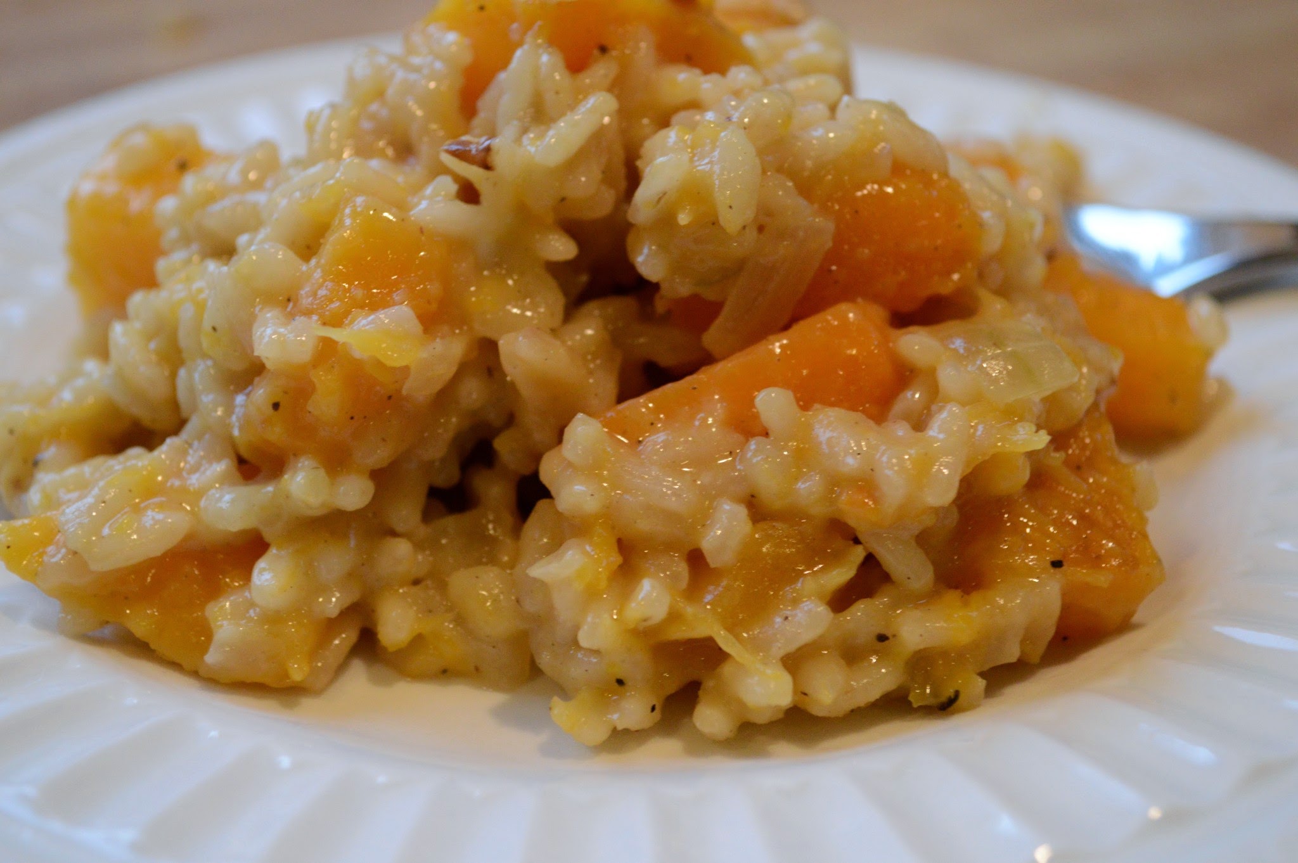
> Which object has the greater depth, the point at (x=461, y=409) or the point at (x=1246, y=359)?
point at (x=1246, y=359)
> What depth does the camera see the orange squash chunk at (x=786, y=362) at? In millimetres, please. Digits only.
134
> Distance of the point at (x=518, y=687) from the lens? In millimetres, please. Digits only.
137
> the depth at the point at (x=894, y=694)? In millimetres, please. Digits only.
132
> I need the actual distance from the point at (x=461, y=409) to the orange squash chunk at (x=786, y=362), not the on-screen one. In millimetres, please. Digits only.
29
> The point at (x=1246, y=359) from the point at (x=894, y=694), distance? In millimetres, please. Digits only.
69
